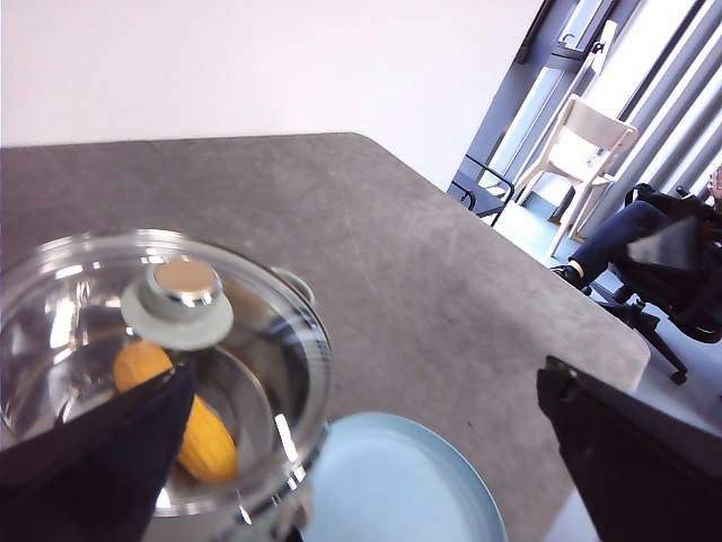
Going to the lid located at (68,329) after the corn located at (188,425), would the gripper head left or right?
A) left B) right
A)
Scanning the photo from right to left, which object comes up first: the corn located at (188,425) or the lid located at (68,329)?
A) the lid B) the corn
B)
